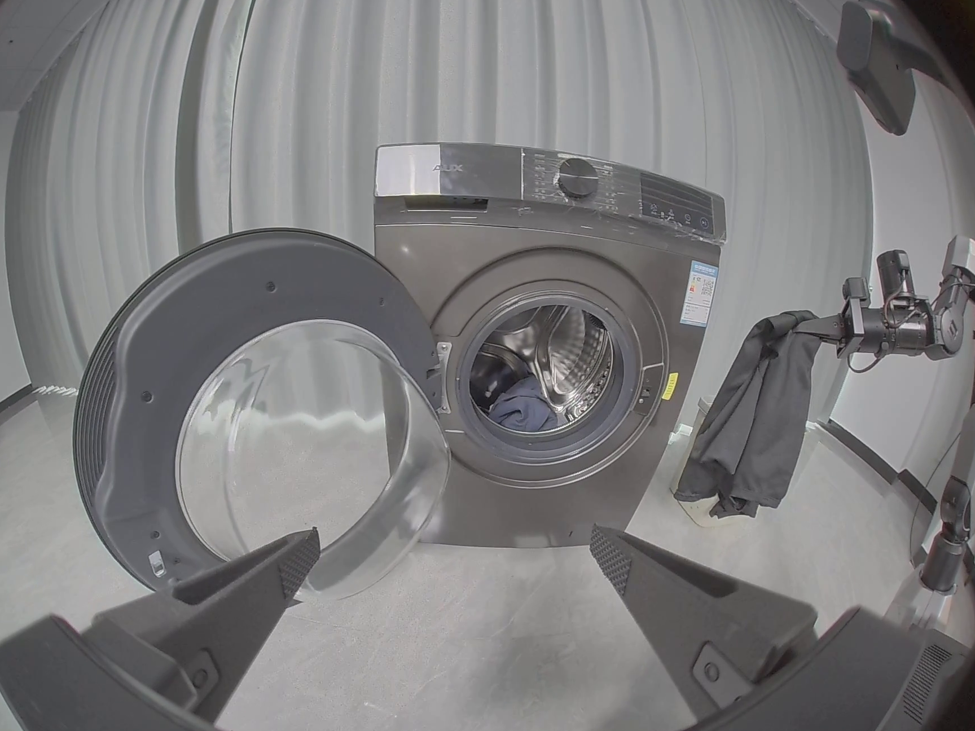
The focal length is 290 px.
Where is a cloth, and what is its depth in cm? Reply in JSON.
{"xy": [522, 408], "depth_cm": 62.3}
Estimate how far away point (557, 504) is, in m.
0.601
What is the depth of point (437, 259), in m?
0.409
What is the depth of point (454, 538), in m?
0.670
